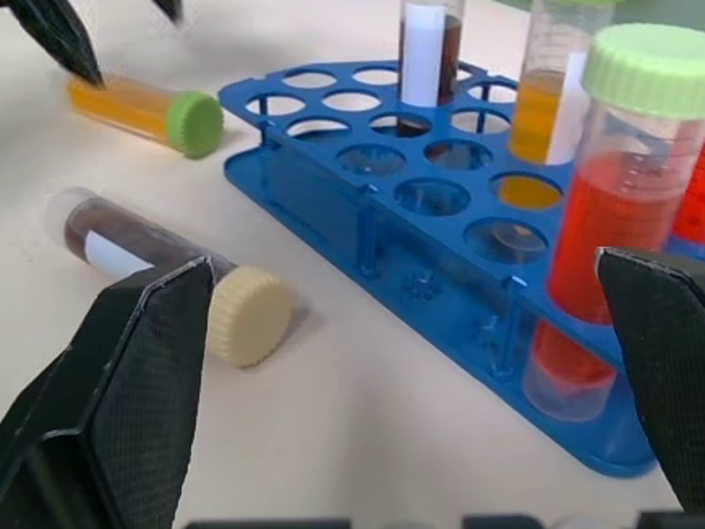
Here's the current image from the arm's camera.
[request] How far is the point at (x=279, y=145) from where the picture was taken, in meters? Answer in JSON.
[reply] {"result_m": 0.289}
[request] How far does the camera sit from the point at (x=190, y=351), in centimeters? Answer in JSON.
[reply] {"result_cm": 9.1}
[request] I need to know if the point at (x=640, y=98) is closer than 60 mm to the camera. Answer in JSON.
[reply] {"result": false}
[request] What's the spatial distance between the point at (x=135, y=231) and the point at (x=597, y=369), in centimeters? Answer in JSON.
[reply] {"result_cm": 16.7}
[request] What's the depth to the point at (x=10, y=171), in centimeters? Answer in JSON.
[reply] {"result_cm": 33.3}
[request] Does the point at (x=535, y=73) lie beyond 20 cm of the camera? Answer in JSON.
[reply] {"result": true}
